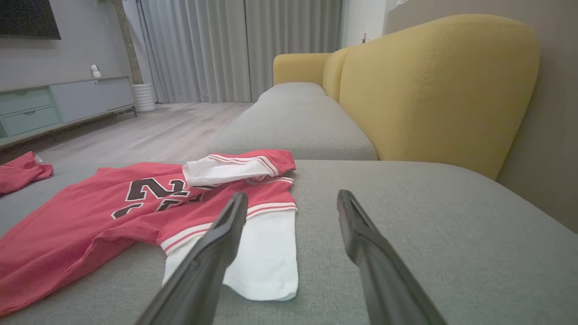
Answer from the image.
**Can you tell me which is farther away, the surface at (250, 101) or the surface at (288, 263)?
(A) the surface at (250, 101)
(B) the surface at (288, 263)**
A

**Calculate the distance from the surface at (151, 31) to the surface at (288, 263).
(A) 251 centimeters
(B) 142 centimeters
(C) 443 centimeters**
C

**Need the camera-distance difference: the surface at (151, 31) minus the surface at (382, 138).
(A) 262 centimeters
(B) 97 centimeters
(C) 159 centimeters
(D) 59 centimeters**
A

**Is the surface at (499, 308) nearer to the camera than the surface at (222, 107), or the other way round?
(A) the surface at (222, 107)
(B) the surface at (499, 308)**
B

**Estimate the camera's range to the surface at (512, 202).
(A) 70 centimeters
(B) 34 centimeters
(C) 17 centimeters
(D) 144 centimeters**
B

